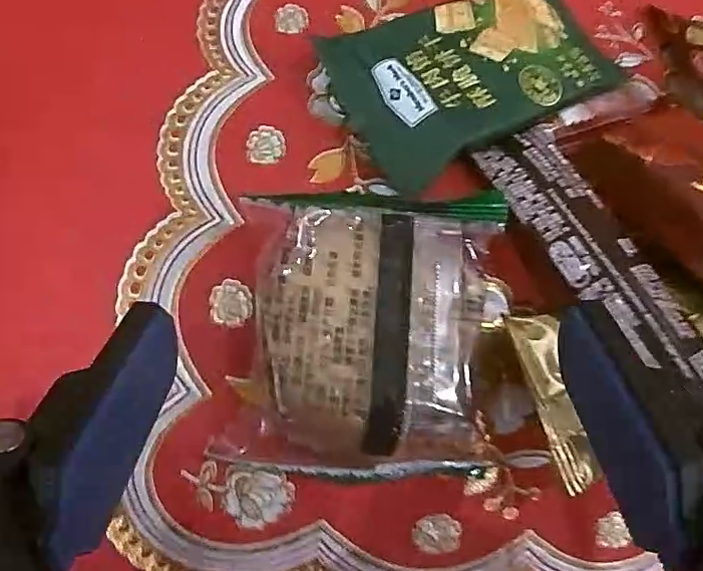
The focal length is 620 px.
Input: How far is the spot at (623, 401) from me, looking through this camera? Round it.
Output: 3 in
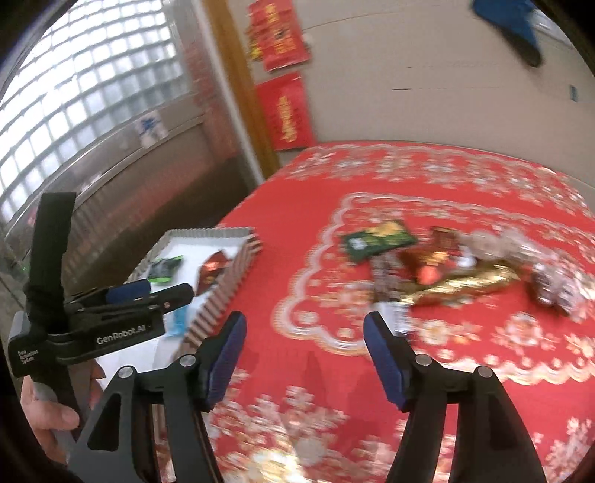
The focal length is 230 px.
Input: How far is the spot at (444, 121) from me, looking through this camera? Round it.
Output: 18 in
